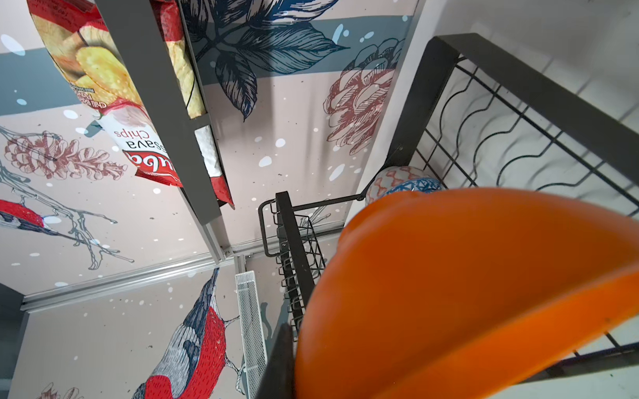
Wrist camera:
Input: Which is closest to the camera between the spot at (335, 131) and the spot at (212, 101)?
[A] the spot at (212, 101)
[B] the spot at (335, 131)
Output: [A] the spot at (212, 101)
Input: Which of these is closer to the viewer: the spot at (368, 106) or the spot at (404, 179)?
[A] the spot at (404, 179)
[B] the spot at (368, 106)
Output: [A] the spot at (404, 179)
Input: which one closer to camera, the spot at (613, 134) or the spot at (541, 52)?
[A] the spot at (541, 52)
[B] the spot at (613, 134)
Output: [B] the spot at (613, 134)
Input: Distance from the spot at (415, 79) to the spot at (368, 106)?
[A] 11.8 cm
[B] 24.1 cm
Output: [B] 24.1 cm
Input: Let me know the depth of the spot at (415, 79).
[A] 14.8 cm
[B] 32.3 cm
Output: [B] 32.3 cm
